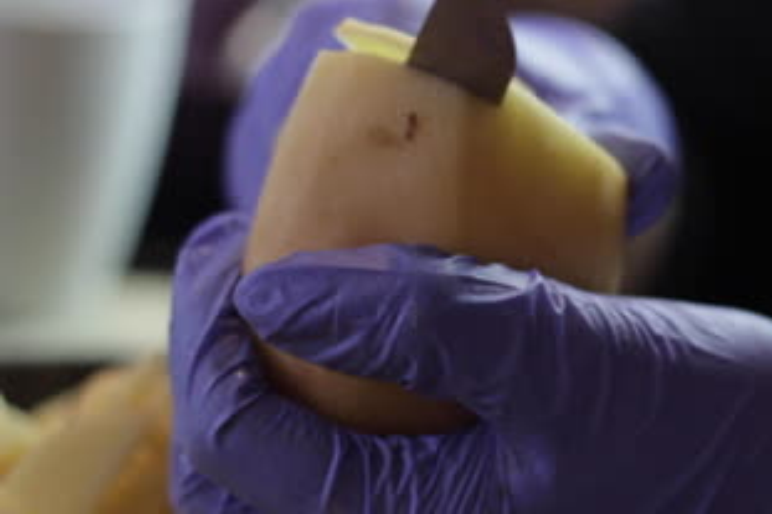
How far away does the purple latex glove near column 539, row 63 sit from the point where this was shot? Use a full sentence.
The estimated depth of the purple latex glove near column 539, row 63 from the camera is 48.4 centimeters.
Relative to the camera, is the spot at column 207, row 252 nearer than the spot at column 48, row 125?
yep
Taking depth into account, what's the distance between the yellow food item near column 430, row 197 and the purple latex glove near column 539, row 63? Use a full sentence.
The 3D distance between the yellow food item near column 430, row 197 and the purple latex glove near column 539, row 63 comes to 10.0 centimeters.
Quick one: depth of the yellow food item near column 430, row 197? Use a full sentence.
From the look of it, the yellow food item near column 430, row 197 is 39.0 centimeters from the camera.
